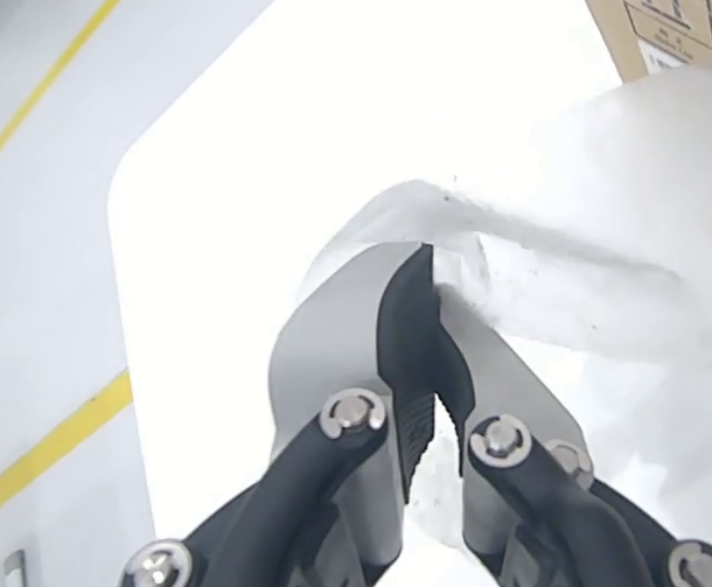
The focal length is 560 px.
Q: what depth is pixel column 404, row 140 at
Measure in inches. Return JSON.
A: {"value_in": 13.7}
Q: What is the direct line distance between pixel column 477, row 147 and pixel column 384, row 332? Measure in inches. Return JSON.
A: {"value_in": 9.3}
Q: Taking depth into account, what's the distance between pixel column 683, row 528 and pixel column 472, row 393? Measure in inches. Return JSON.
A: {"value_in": 7.1}
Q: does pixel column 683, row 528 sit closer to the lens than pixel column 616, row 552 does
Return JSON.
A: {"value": false}
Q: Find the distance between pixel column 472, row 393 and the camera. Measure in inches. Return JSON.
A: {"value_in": 3.9}
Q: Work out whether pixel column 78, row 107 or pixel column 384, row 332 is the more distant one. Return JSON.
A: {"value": "pixel column 78, row 107"}
